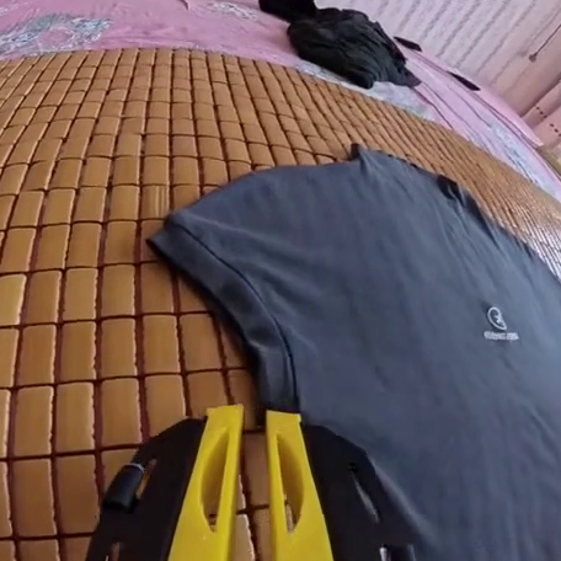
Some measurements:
From this vantage point, how far off is pixel <465, 532>? [metres] Leave out the unit.

0.156

From this vantage point, how far off is pixel <105, 293>? [metres] Leave out the unit.

0.180

From this vantage point, how far off is pixel <16, 386>? [metres] Leave out the unit.

0.134

From this vantage point, how far off is pixel <437, 362>? [metres] Leave out the unit.

0.229

From this vantage point, how far off is pixel <90, 334>? [metres] Leave out the unit.

0.164

From this vantage point, how far off is pixel <406, 447>? [metres] Leave out the unit.

0.178

